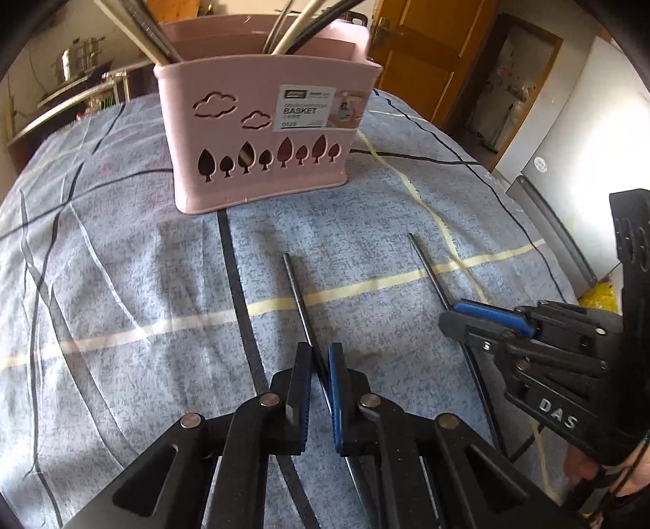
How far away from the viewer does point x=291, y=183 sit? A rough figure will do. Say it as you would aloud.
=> Nineteen centimetres.
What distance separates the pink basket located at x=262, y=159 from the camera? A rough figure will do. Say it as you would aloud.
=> Seventeen centimetres.
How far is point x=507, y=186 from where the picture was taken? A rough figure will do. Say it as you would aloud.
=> One hundred ninety-seven centimetres.
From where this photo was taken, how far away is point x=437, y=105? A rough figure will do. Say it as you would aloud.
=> One hundred thirty-eight centimetres.
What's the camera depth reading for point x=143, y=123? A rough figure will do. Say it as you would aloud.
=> Twenty-four centimetres.
